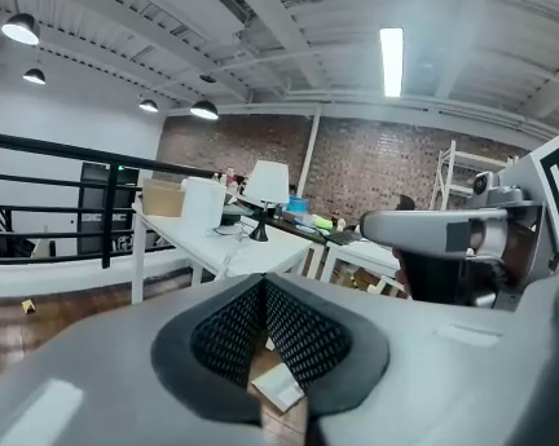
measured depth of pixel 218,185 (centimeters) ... 69.9
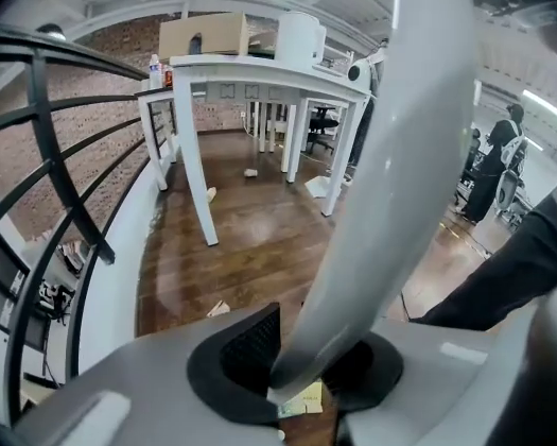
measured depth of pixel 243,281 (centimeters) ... 65.3
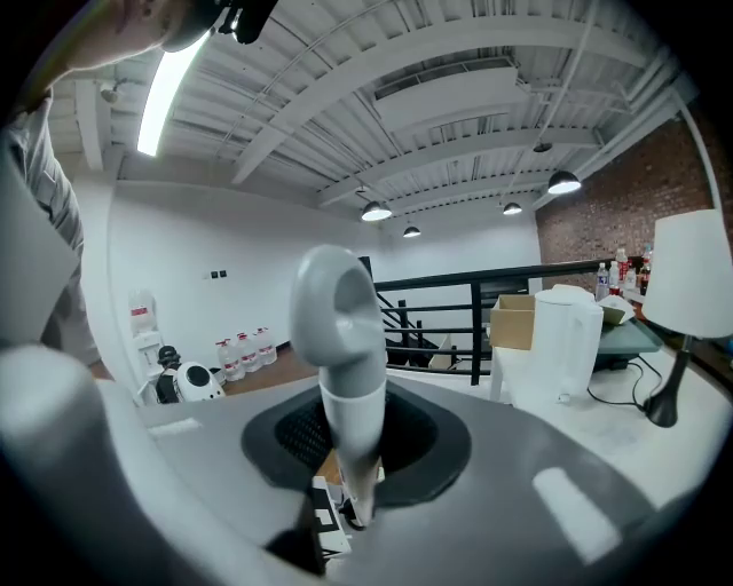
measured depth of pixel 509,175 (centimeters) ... 303.0
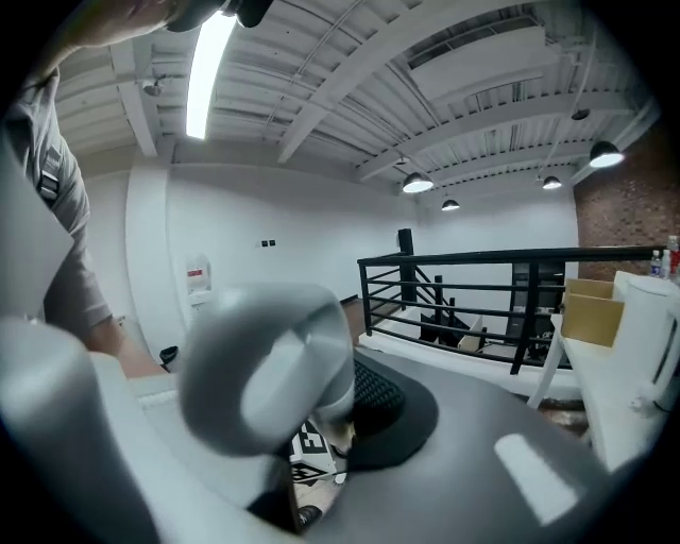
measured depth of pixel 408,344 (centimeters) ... 141.6
